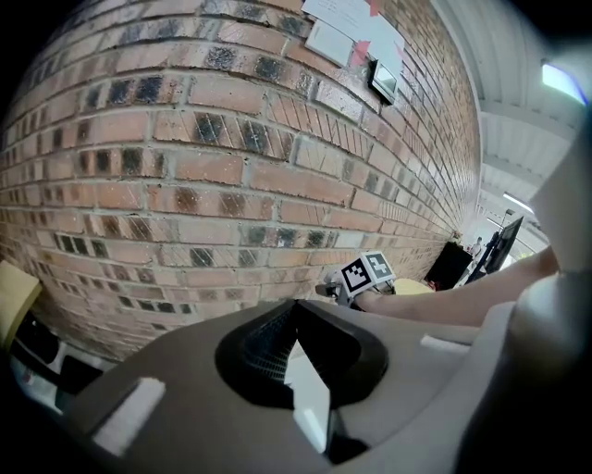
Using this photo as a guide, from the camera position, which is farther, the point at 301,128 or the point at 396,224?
the point at 396,224

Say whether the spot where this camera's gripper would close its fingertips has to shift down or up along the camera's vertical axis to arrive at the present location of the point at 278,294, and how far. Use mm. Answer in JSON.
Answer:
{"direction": "down", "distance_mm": 130}

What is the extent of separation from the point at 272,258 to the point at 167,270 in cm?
24.4

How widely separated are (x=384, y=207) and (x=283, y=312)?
1.496 ft

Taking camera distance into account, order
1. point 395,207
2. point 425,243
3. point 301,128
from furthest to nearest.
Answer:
point 425,243
point 395,207
point 301,128

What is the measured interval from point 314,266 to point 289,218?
7.09 inches

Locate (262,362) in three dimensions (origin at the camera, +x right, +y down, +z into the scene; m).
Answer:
(-0.020, 0.073, 0.063)

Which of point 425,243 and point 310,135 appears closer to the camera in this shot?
point 310,135

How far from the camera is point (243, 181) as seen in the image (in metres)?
0.226

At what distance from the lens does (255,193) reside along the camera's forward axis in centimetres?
24.4

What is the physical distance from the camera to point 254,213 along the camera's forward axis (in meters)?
0.262

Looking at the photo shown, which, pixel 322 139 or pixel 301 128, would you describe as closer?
pixel 301 128

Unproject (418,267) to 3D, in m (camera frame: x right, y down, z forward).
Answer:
(1.128, 0.294, 1.036)

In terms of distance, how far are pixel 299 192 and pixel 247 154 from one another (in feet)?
0.395

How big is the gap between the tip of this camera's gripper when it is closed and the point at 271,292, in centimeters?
31.3

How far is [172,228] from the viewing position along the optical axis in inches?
8.20

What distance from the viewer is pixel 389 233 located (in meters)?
0.496

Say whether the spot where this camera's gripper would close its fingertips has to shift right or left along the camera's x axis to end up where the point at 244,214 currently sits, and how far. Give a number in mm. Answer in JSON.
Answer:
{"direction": "left", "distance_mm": 107}

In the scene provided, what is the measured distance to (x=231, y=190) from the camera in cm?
22.5

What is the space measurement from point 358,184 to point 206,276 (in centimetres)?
42.6

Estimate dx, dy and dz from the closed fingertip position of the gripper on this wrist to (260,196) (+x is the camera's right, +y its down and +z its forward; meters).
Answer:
(-0.076, -0.126, 0.141)

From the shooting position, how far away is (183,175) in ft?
0.590

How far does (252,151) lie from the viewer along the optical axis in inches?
8.10

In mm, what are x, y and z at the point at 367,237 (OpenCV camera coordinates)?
(240, 7, 442)

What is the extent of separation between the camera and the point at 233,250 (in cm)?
28.1

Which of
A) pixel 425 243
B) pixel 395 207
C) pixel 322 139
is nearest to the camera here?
pixel 322 139

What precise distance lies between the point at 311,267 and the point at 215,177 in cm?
32.6
